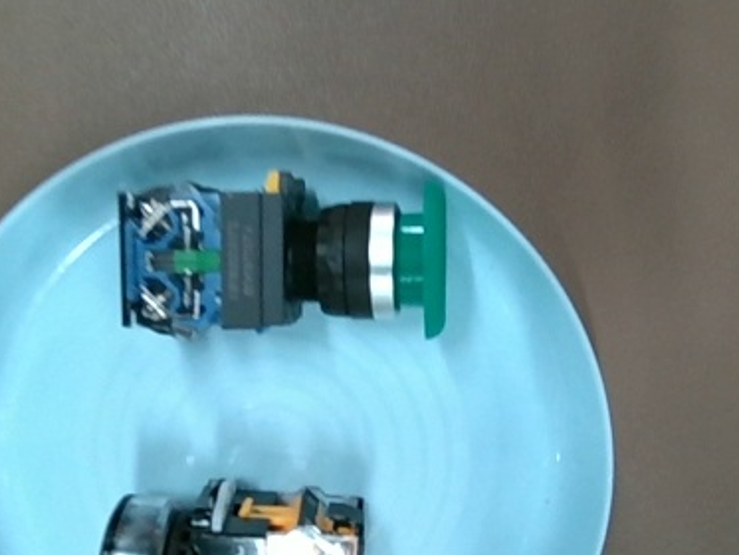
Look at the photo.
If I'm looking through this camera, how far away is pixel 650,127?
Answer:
Its depth is about 0.206 m.
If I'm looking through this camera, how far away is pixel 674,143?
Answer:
Its depth is about 0.206 m.
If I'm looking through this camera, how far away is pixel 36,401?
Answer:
Its depth is about 0.215 m.
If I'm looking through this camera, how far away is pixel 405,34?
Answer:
Its depth is about 0.207 m.
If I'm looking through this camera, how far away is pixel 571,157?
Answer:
Its depth is about 0.207 m.
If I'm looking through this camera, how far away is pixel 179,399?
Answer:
Its depth is about 0.215 m.
